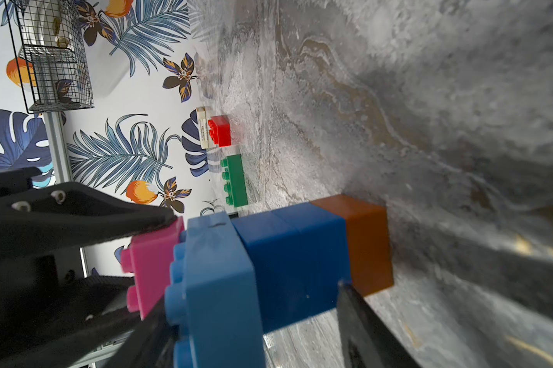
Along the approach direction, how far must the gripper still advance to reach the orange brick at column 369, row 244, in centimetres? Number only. 1.4
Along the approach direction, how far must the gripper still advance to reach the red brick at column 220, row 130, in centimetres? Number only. 29.4
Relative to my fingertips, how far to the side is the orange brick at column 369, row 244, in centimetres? 4.1 to the right
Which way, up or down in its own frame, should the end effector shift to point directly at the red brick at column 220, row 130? down
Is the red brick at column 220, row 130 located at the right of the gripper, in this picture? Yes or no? No
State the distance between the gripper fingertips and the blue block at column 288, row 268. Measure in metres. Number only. 0.016
